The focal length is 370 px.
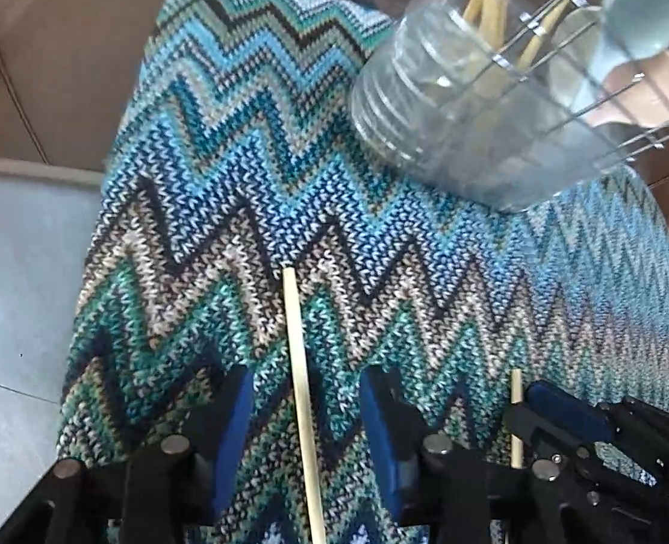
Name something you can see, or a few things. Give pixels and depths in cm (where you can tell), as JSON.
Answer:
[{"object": "zigzag knitted cloth", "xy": [216, 161], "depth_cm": 14.4}, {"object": "clear utensil holder", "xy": [468, 112]}]

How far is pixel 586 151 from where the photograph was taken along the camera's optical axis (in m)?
0.14

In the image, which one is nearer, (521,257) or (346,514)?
(346,514)

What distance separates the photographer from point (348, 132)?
0.607ft

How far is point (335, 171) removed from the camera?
0.570ft

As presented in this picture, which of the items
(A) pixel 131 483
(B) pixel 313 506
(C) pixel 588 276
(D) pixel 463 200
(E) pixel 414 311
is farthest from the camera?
(C) pixel 588 276

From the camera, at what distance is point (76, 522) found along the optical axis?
0.152ft

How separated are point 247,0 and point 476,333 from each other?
0.791 feet

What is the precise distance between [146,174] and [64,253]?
1.768ft

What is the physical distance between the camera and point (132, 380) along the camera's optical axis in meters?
0.11

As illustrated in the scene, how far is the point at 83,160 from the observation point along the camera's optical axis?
0.45m

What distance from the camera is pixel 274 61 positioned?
17.6 cm

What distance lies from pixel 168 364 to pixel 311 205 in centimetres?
9.1

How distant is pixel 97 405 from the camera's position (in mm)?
107

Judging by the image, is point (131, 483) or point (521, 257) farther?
point (521, 257)

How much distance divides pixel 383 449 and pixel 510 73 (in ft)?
0.43

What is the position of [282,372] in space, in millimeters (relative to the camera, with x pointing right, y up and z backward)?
(-20, -40, -142)

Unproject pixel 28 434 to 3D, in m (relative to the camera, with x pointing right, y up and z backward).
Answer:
(-0.502, -0.272, -0.411)
